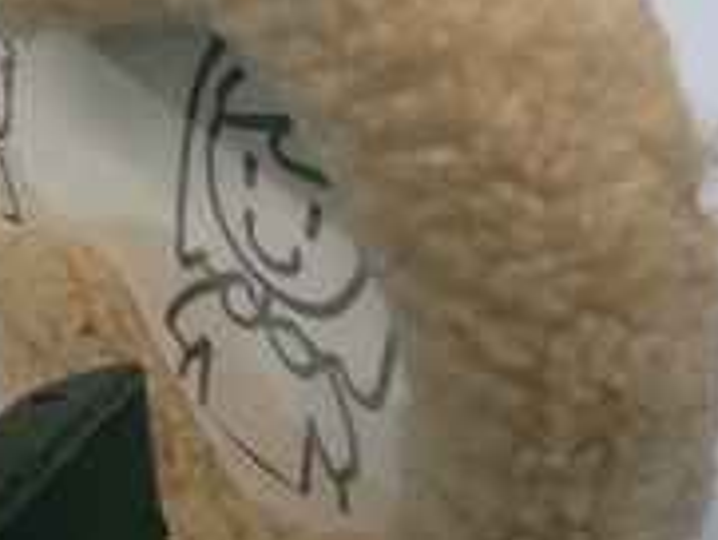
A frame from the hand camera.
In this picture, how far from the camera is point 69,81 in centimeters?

12.6 centimeters

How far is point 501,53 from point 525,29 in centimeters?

0.3 centimeters

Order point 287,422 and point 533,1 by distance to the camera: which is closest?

point 533,1

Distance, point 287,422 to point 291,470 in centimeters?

0.8 centimeters

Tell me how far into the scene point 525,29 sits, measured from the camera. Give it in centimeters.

6.9 centimeters

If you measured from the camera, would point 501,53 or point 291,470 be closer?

point 501,53

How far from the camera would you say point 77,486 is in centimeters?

7.7 centimeters

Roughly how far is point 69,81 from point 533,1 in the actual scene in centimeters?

7.8 centimeters

